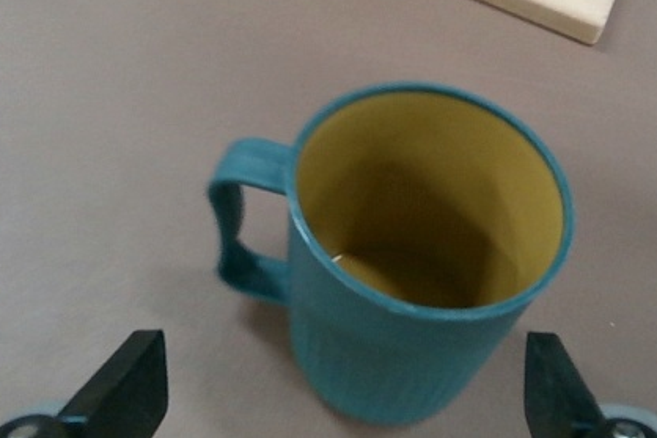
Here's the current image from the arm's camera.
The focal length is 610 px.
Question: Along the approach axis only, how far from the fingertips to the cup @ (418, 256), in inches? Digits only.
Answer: 3.8

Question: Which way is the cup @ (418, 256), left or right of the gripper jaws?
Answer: right

